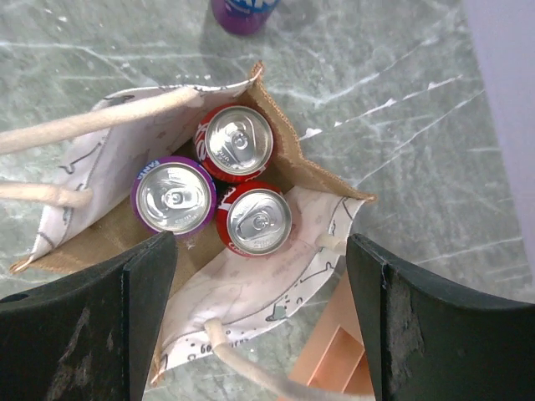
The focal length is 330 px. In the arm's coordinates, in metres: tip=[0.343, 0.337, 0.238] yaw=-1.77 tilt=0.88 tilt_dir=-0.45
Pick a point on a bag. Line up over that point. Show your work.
Bag: at (221, 275)
Spot straight below the gripper: (227, 213)
Gap right in the image ≈ 0.006 m
Gap up in the image ≈ -0.069 m
Image right, in the arm's axes = (cos(yaw), sin(yaw)) = (cos(-1.77), sin(-1.77)) = (-0.198, -0.980)
Image up, in the arm's axes = (-sin(yaw), cos(yaw)) = (0.980, -0.198)
Move = gap right × image right + gap up × image up = 0.006 × (-0.198, -0.980) + (-0.069) × (0.980, -0.198) = (-0.069, 0.008) m
New position = tip + move = (0.343, 0.337) + (-0.069, 0.008) = (0.274, 0.345) m
Length of the move = √((-0.069)² + 0.008²) = 0.069 m
Already lined up (within 0.02 m)? 0.069 ≥ 0.02, so no
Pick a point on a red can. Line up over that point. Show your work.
Red can: at (232, 139)
Spot straight below the gripper: (227, 213)
Gap right in the image ≈ 0.004 m
Gap up in the image ≈ 0.057 m
Image right, in the arm's axes = (cos(yaw), sin(yaw)) = (cos(-1.77), sin(-1.77)) = (-0.198, -0.980)
Image up, in the arm's axes = (-sin(yaw), cos(yaw)) = (0.980, -0.198)
Move = gap right × image right + gap up × image up = 0.004 × (-0.198, -0.980) + 0.057 × (0.980, -0.198) = (0.055, -0.015) m
New position = tip + move = (0.343, 0.337) + (0.055, -0.015) = (0.398, 0.322) m
Length of the move = √(0.055² + (-0.015)²) = 0.057 m
Already lined up (within 0.02 m)? 0.057 ≥ 0.02, so no
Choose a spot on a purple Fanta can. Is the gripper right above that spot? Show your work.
Purple Fanta can: at (242, 17)
Spot straight below the gripper: (227, 213)
Gap right in the image ≈ 0.025 m
Gap up in the image ≈ 0.187 m
Image right, in the arm's axes = (cos(yaw), sin(yaw)) = (cos(-1.77), sin(-1.77)) = (-0.198, -0.980)
Image up, in the arm's axes = (-sin(yaw), cos(yaw)) = (0.980, -0.198)
Move = gap right × image right + gap up × image up = 0.025 × (-0.198, -0.980) + 0.187 × (0.980, -0.198) = (0.178, -0.062) m
New position = tip + move = (0.343, 0.337) + (0.178, -0.062) = (0.521, 0.275) m
Length of the move = √(0.178² + (-0.062)²) = 0.188 m
Lined up (within 0.02 m)? 0.188 ≥ 0.02, so no
